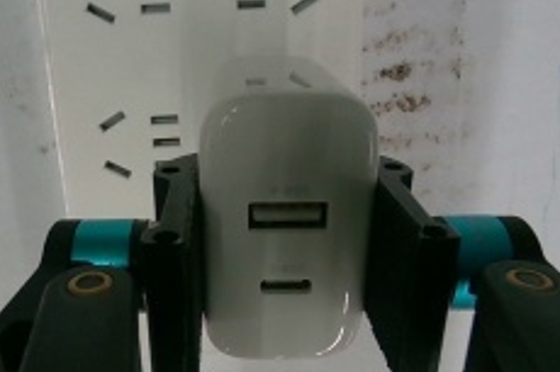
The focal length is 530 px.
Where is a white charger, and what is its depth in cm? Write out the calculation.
Location: (288, 127)
Edge pixels: (203, 206), (371, 206)
Span in the image = 371 - 203 = 168 px
True span ≈ 3.1 cm
Depth = focal length · true span / span in the image = 530 · 3.1 / 168 = 9.8 cm
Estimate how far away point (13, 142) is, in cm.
17.4
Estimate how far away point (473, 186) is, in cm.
19.2
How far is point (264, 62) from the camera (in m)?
0.141
